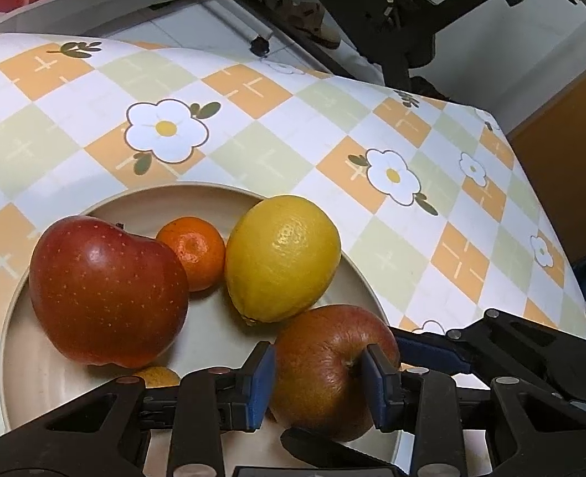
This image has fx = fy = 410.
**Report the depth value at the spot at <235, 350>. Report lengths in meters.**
0.20

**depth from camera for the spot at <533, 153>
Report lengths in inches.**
27

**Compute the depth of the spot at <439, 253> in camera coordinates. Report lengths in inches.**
12

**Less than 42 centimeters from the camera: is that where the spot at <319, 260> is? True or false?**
True

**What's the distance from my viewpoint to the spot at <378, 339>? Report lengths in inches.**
7

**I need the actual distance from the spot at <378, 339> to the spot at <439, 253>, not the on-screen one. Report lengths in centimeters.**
17

